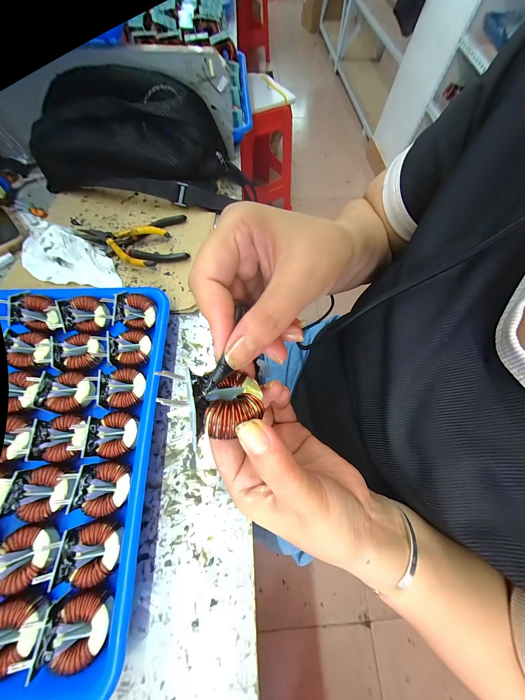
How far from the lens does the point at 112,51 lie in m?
0.308

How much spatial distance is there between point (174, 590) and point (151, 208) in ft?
1.534

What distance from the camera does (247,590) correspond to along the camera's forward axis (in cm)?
18.9

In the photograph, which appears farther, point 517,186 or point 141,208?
point 141,208

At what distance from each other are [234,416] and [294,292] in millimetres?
69

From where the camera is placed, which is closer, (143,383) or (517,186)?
(517,186)

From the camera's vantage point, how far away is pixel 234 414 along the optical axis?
11.3cm

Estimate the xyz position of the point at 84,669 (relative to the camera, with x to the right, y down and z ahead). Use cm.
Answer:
(-12.1, 21.6, 15.4)

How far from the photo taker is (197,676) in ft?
0.553

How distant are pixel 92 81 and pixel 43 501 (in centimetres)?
52.2

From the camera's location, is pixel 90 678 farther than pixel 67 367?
No

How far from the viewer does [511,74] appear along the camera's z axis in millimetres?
139

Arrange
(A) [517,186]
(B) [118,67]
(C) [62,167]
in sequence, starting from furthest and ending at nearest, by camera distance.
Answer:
(C) [62,167]
(B) [118,67]
(A) [517,186]

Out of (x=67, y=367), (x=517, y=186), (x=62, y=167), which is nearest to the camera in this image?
(x=517, y=186)

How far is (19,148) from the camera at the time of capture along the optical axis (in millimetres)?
377

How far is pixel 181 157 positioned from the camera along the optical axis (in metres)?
0.343

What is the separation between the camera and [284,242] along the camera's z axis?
122mm

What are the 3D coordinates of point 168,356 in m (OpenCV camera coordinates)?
(-0.110, 0.008, 0.267)

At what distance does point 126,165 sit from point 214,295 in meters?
0.380

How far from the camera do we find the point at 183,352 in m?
0.269

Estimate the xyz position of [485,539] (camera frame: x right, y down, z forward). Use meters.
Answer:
(0.134, 0.114, 0.137)

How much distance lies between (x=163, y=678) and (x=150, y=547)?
0.081m

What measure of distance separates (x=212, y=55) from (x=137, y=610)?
2.061 ft
